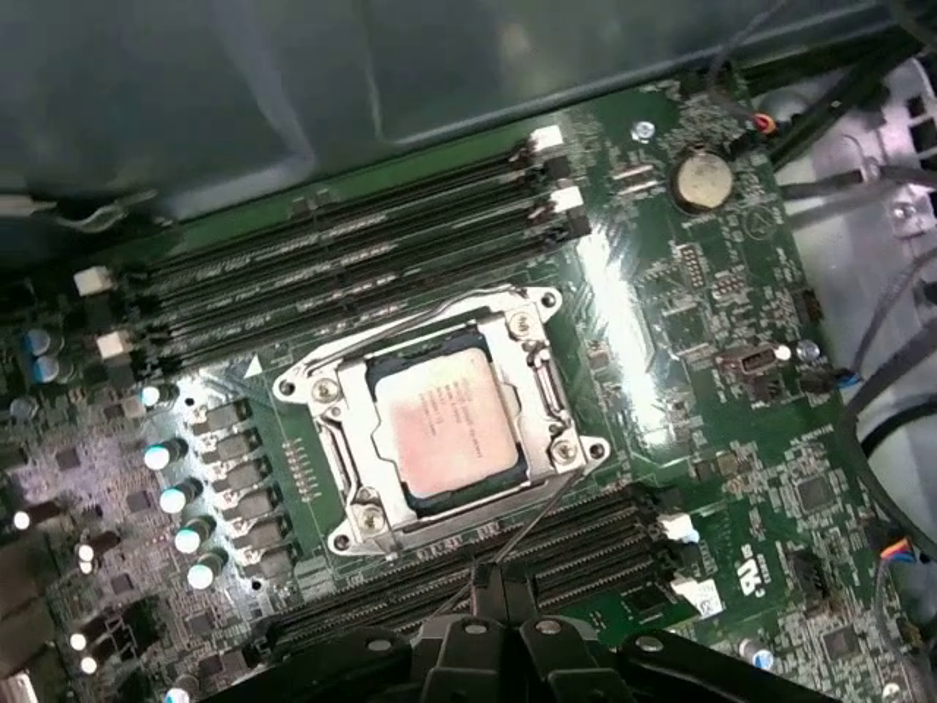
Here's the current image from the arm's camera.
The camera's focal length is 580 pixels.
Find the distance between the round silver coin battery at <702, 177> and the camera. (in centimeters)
Around 20.5 centimeters.
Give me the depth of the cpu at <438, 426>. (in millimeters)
Its depth is about 195 millimeters.
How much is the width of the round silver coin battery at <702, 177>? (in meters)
roughly 0.023 meters
